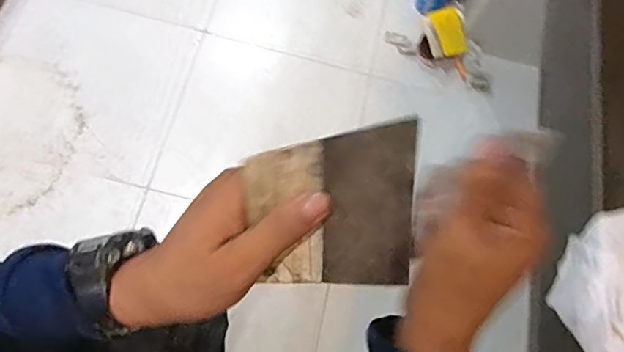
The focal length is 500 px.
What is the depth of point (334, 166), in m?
0.288
